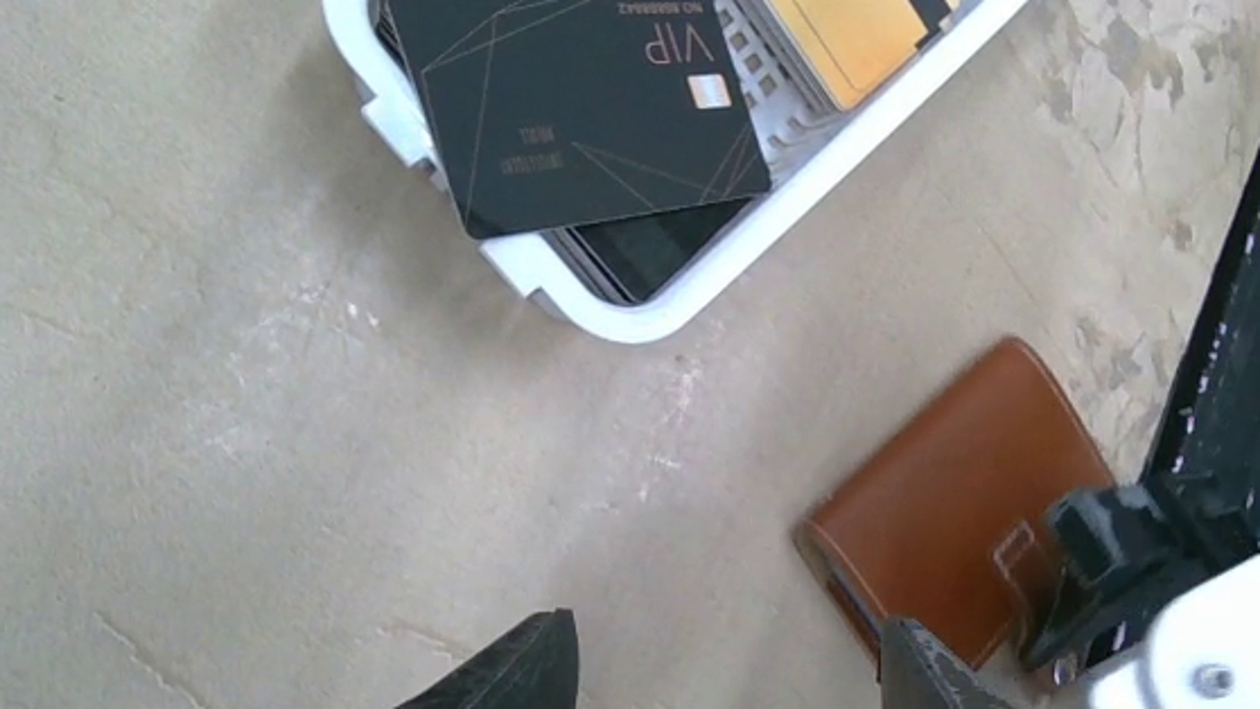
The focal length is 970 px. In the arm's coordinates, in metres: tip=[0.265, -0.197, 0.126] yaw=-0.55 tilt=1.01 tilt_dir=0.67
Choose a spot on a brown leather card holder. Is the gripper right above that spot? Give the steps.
Brown leather card holder: pixel (931, 549)
Spot straight below the gripper: (525, 600)
Offset right in the image ~ 0.123 m
Offset up in the image ~ 0.014 m
Image right, in the arm's axes = (cos(yaw), sin(yaw)) = (cos(-0.55), sin(-0.55)) = (0.853, -0.523)
Image up, in the arm's axes = (-sin(yaw), cos(yaw)) = (0.523, 0.853)
Move = offset right * image right + offset up * image up = 0.123 * (0.853, -0.523) + 0.014 * (0.523, 0.853) = (0.112, -0.052) m
New position = tip + move = (0.265, -0.197) + (0.112, -0.052) = (0.377, -0.249) m
Distance to move = sqrt(0.112**2 + (-0.052)**2) = 0.123 m
Lined up (within 0.02 m)? 0.123 >= 0.02, so no
